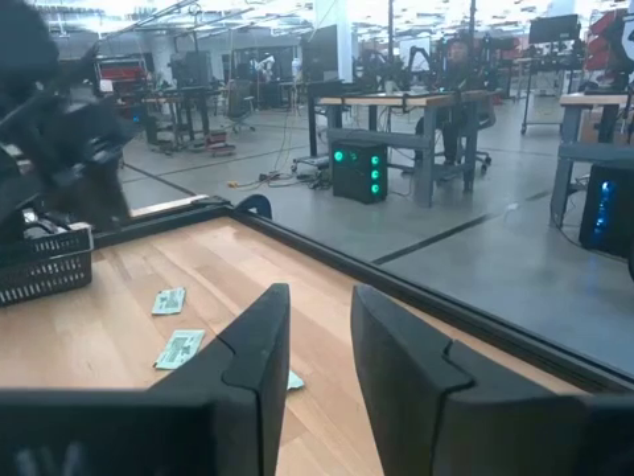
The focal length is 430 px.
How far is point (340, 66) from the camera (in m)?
3.586
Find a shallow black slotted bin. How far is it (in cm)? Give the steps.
Position in the image: (21, 271)
Edge pixels: (22, 240), (34, 297)
Size in the image = sqrt((34 - 22)**2 + (297 - 240)**2) = 58 px
Physical size ~ 8.0 cm
Depth = focal length * physical size / size in the image = 430 * 8.0 / 58 = 59.3 cm
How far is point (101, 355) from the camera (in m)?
0.434
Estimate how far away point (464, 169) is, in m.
3.584
